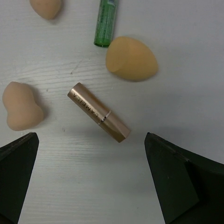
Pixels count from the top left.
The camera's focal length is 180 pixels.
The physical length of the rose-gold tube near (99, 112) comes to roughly 8 centimetres.
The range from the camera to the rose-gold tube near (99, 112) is 20 centimetres.
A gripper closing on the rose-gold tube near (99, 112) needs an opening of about 2 centimetres.
